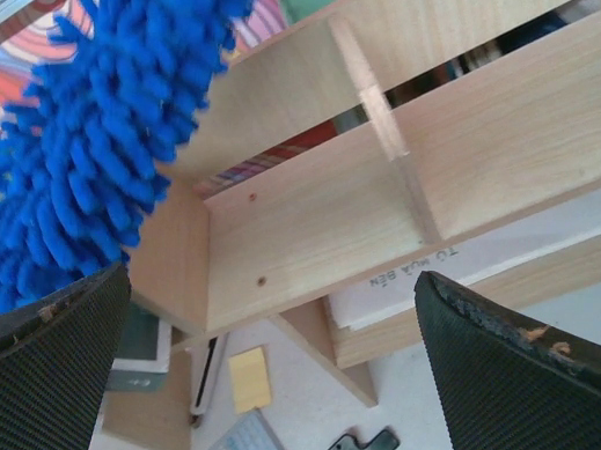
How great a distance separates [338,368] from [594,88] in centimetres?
30.3

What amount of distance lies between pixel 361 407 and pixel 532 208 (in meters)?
0.32

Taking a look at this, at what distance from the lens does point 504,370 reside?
0.312 feet

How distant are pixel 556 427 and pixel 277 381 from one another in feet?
1.76

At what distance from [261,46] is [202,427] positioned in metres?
0.48

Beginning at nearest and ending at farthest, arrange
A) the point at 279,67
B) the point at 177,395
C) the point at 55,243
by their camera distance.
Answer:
the point at 55,243 < the point at 279,67 < the point at 177,395

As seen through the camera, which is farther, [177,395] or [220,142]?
[177,395]

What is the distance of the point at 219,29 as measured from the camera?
0.609ft

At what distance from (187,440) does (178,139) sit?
0.51 metres

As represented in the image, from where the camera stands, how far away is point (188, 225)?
0.40m

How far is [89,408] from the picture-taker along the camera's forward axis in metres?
0.12

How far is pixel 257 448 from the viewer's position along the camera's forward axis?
0.53 meters

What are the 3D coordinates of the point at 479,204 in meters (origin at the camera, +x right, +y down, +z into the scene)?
(0.120, -0.014, 0.312)

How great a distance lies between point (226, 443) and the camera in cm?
54.7

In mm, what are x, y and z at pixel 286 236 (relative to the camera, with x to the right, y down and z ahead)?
(-12, 9, 373)

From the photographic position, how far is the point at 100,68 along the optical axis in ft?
0.59

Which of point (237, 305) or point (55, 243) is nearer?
point (55, 243)

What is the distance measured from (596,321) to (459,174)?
26.4 cm

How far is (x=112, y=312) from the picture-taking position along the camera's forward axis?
13.3cm

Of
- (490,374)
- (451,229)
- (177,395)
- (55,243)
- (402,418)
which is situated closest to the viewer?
(490,374)

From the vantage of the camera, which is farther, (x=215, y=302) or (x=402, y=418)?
(x=402, y=418)

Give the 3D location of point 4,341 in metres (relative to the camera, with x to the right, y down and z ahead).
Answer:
(-0.055, 0.022, 0.081)

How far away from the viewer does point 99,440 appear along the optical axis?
0.65 m
